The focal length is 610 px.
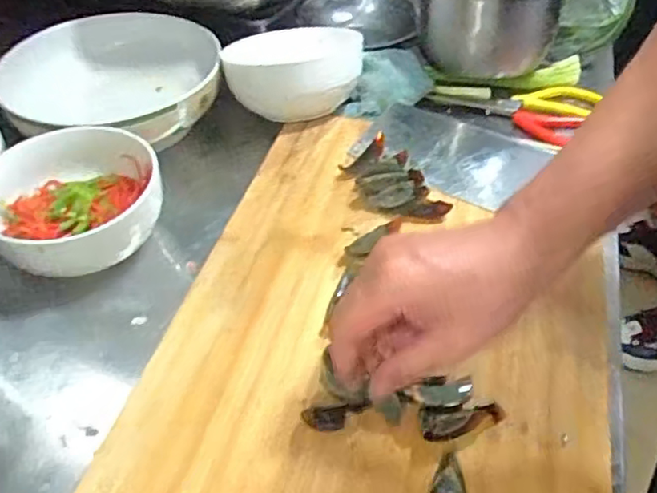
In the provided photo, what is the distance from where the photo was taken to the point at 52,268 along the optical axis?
1.609 ft

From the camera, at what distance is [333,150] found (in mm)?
603

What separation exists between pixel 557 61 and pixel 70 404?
0.647 meters

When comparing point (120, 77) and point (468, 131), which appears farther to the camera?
point (120, 77)

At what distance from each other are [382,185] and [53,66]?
1.450 ft

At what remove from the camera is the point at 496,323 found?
0.330 meters

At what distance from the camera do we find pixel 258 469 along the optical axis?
1.269 feet

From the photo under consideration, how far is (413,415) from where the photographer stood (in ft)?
1.316

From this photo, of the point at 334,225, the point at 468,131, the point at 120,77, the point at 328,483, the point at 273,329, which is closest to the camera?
the point at 328,483

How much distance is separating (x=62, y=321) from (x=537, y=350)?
0.416m

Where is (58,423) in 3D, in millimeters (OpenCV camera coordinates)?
(-246, 161, 571)

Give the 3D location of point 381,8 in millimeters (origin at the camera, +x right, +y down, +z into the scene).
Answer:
(73, -326, 833)

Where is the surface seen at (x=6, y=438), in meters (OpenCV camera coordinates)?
(-0.280, 0.166, 0.544)

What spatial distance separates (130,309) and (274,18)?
0.424 m

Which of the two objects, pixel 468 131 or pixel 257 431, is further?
pixel 468 131

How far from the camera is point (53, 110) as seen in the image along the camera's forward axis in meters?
0.731

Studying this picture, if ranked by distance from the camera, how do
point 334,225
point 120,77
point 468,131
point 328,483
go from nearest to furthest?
point 328,483, point 334,225, point 468,131, point 120,77

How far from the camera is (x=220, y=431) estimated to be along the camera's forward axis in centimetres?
40.7

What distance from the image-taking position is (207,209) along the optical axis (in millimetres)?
669

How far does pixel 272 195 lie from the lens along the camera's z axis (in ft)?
1.856

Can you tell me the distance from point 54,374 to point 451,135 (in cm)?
44.6

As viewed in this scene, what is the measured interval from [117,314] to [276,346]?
0.220 metres

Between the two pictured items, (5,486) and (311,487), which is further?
(5,486)
